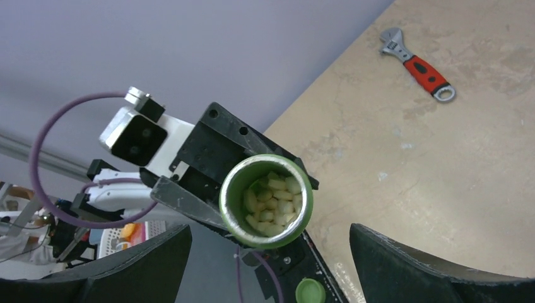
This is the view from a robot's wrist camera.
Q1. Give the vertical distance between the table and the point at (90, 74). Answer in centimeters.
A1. approx. 40 centimeters

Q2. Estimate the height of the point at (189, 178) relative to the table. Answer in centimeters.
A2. approx. 33 centimeters

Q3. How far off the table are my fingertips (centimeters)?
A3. approx. 36 centimeters

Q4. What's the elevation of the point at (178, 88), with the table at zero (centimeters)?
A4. approx. 24 centimeters

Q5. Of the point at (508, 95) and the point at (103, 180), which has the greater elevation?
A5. the point at (103, 180)

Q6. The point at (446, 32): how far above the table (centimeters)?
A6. approx. 0 centimeters

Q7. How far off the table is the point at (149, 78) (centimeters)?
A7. approx. 31 centimeters

